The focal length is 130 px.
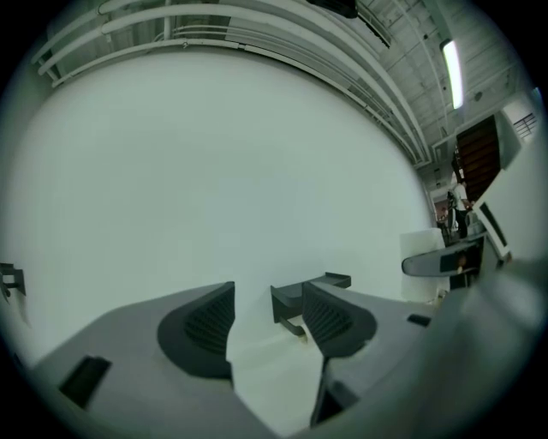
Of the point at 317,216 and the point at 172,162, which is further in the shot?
the point at 317,216

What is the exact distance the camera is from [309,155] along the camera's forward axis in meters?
0.44

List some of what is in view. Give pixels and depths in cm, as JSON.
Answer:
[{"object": "holder", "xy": [297, 298], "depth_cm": 20.8}]

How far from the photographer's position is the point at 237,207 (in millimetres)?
295

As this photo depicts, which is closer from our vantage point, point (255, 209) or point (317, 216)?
point (255, 209)

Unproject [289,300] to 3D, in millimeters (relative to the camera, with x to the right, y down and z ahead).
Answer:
(28, 145, 207)

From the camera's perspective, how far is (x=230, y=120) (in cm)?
34.8

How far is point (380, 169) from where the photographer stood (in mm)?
734

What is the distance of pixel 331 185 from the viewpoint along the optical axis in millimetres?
444

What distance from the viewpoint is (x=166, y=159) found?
251 mm

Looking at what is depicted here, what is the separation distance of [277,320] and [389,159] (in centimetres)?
154.7

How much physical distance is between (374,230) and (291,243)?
453mm

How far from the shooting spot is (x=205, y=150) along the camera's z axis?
29.6 cm

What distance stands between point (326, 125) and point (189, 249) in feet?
2.60

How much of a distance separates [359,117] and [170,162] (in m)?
1.53

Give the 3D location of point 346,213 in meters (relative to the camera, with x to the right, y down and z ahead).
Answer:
(0.267, -0.020, 0.440)

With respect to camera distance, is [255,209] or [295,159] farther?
[295,159]

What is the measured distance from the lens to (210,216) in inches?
10.50
